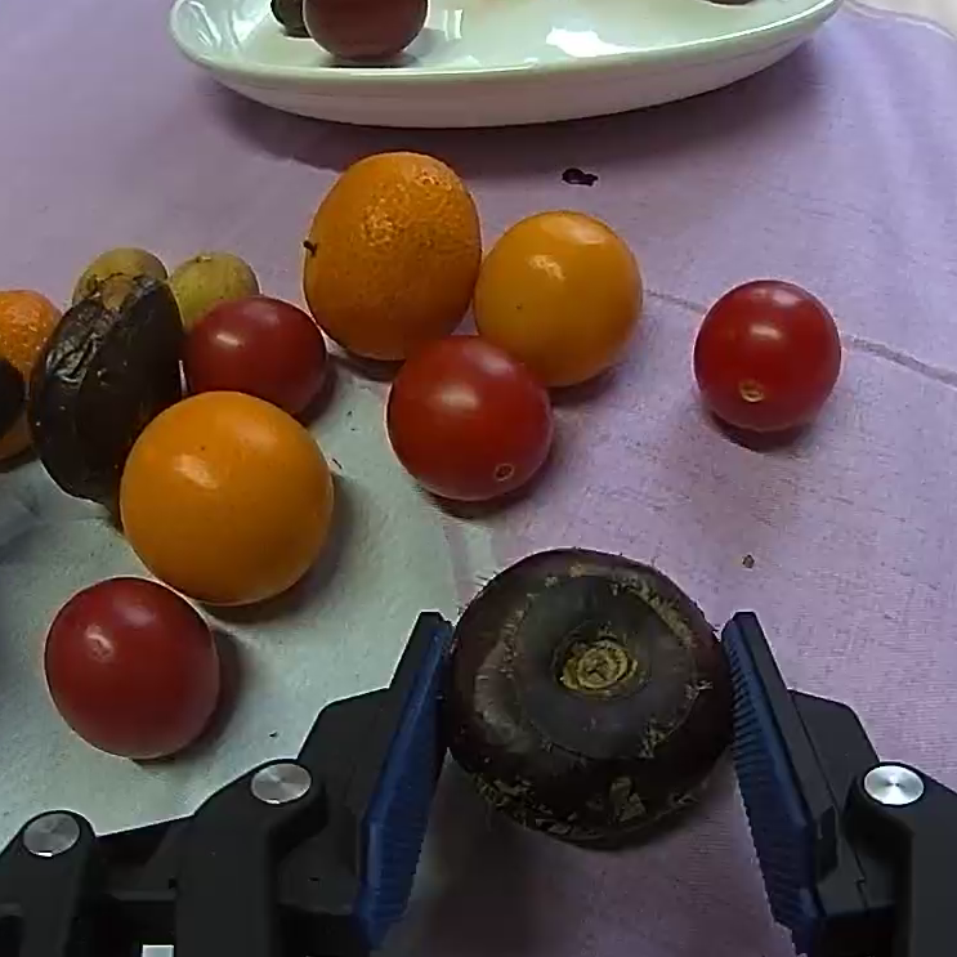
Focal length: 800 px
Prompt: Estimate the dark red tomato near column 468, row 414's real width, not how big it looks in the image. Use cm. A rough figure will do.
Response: 3 centimetres

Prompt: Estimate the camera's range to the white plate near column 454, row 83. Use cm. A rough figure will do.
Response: 18 centimetres

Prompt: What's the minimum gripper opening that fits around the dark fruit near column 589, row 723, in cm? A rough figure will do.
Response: 4 centimetres

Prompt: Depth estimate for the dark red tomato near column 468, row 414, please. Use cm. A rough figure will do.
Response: 13 centimetres

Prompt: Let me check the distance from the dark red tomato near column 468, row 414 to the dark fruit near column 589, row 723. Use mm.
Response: 58 millimetres

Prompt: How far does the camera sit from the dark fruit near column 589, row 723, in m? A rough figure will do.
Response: 0.10 metres

